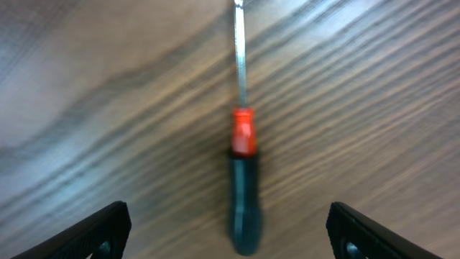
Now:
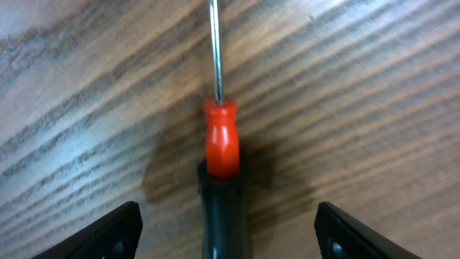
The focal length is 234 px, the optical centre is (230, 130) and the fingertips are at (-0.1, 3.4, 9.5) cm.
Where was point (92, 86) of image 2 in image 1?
[158, 102]
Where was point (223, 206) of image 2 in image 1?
[246, 170]
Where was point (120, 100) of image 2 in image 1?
[176, 110]
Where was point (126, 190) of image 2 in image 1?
[172, 177]
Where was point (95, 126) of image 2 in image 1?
[156, 129]
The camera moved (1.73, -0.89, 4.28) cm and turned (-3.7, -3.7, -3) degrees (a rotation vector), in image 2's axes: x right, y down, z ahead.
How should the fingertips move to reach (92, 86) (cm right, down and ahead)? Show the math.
Match in image 1: (158, 102)
Lens distortion: small
Corrected for the turn = (158, 102) rotated by (3.7, 3.7, 3) degrees = (176, 84)
Disparity in x = 176 - 92 = 84 px
Pixels from centre = 176 - 230 = -54 px
Depth = (focal length · move right - pixels from centre · move ahead) / disparity = (234 · 1.73 - (-54) · 4.28) / 84 = (404.82 - (-231.12)) / 84 = 635.94 / 84 = 7.6 cm
Right of the camera = (x - centre x) · depth / focal length = (92 - 230) · 7.6 / 234 = -4.5 cm
Down from the camera = (y - centre y) · depth / focal length = (86 - 130) · 7.6 / 234 = -1.4 cm
Offset = (right, down, depth) - fingertips = (-4.5, -1.4, 7.6) - (-0.1, 3.4, 9.5) = (-4.4, -4.8, -1.9) cm
Would the fingertips close on that exact spot? no
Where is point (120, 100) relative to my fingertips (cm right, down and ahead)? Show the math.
Match in image 1: (176, 110)
Lens distortion: small
Corrected for the turn = (176, 110) rotated by (3.7, 3.7, 3) degrees = (193, 93)
Disparity in x = 193 - 120 = 73 px
Pixels from centre = 193 - 230 = -37 px
Depth = (focal length · move right - pixels from centre · move ahead) / disparity = (234 · 1.73 - (-37) · 4.28) / 73 = (404.82 - (-158.36)) / 73 = 563.18 / 73 = 7.7 cm
Right of the camera = (x - centre x) · depth / focal length = (120 - 230) · 7.7 / 234 = -3.6 cm
Down from the camera = (y - centre y) · depth / focal length = (100 - 130) · 7.7 / 234 = -1.0 cm
Offset = (right, down, depth) - fingertips = (-3.6, -1.0, 7.7) - (-0.1, 3.4, 9.5) = (-3.5, -4.4, -1.8) cm
Would the fingertips close on that exact spot? no
